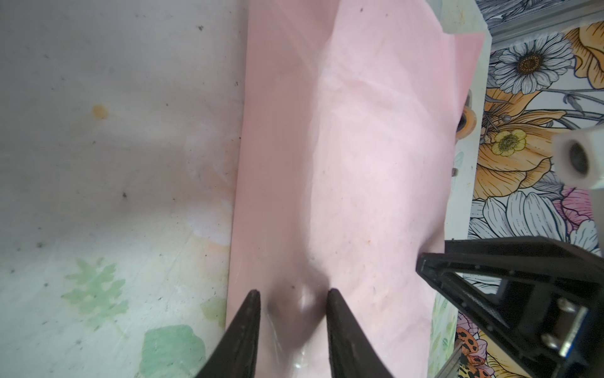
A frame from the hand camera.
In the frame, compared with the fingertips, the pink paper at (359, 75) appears higher.
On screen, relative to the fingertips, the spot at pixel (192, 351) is lower.
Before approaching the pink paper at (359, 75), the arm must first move 28 millimetres to the right and 85 millimetres up.
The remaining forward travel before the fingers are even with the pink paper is 34 millimetres.
